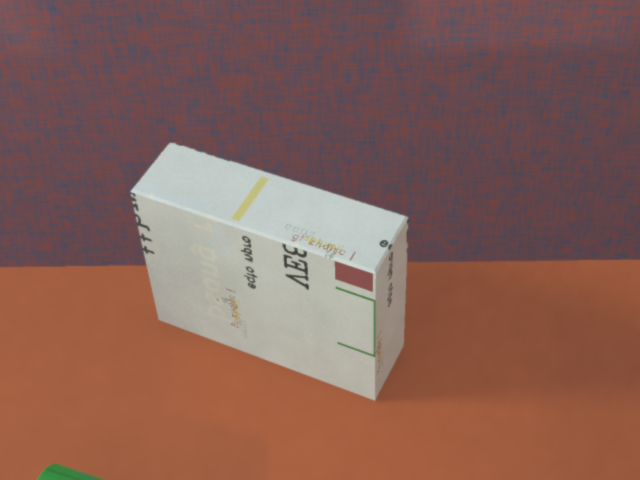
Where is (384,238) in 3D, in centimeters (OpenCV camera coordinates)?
(2.0, 0.0, 34.8)

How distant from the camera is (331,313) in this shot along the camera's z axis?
14.33 inches

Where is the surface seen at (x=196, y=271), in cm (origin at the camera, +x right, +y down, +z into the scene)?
(-4.1, 1.1, 38.2)

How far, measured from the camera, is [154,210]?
367 millimetres

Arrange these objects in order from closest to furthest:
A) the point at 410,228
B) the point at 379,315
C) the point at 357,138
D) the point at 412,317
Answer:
the point at 379,315, the point at 412,317, the point at 357,138, the point at 410,228

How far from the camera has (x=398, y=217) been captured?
354 mm

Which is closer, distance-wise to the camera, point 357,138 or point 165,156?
point 165,156

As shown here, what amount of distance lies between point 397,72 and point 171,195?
1.153 ft

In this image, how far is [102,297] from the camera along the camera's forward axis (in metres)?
0.424

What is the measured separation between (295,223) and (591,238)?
1.601 feet

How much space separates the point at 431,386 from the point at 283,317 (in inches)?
2.30

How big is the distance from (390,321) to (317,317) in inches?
0.98

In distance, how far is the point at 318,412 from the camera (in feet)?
1.271

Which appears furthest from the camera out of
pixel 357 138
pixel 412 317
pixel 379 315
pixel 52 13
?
pixel 357 138

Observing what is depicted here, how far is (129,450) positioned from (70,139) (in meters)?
0.392

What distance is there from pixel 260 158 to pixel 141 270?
32.1cm

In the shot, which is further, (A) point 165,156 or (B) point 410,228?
(B) point 410,228

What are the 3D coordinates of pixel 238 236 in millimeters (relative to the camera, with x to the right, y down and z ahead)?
(-26, -1, 357)

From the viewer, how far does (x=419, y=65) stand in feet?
2.251

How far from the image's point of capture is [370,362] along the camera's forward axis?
0.374 meters

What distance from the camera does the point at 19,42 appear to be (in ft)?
2.220

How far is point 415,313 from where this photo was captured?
0.415 m
